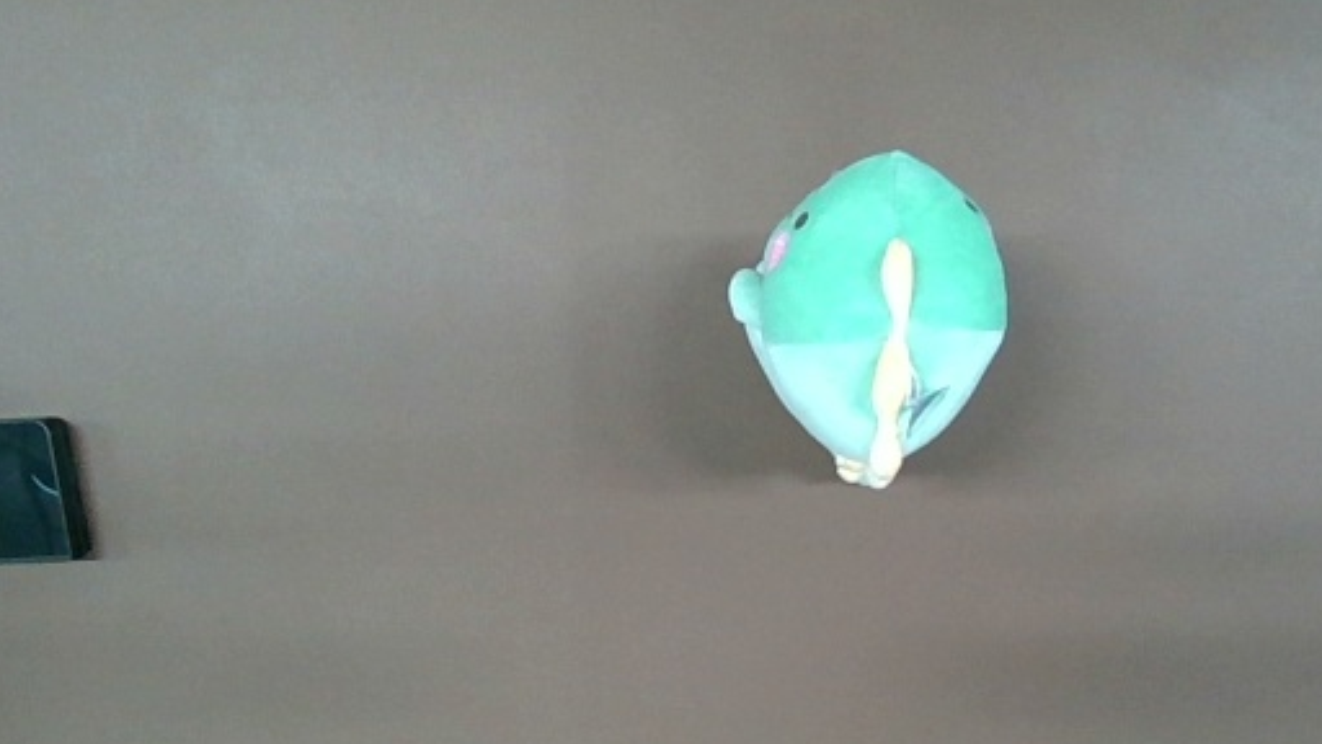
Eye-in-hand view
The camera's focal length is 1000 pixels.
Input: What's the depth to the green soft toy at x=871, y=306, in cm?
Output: That's 38.5 cm.
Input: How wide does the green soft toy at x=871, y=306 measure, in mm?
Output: 113 mm, roughly.
